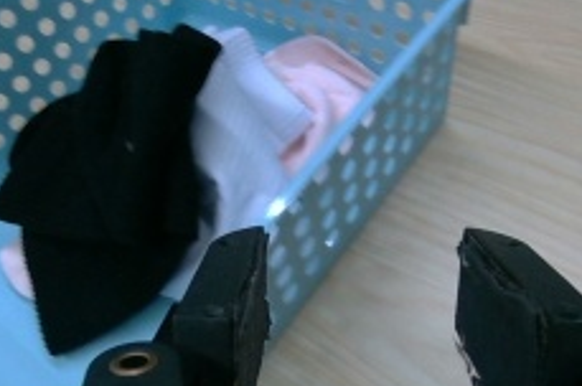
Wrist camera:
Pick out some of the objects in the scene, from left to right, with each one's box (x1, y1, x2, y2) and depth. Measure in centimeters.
white sock: [163, 28, 313, 300], 23.6 cm
pink sock: [264, 36, 376, 175], 29.1 cm

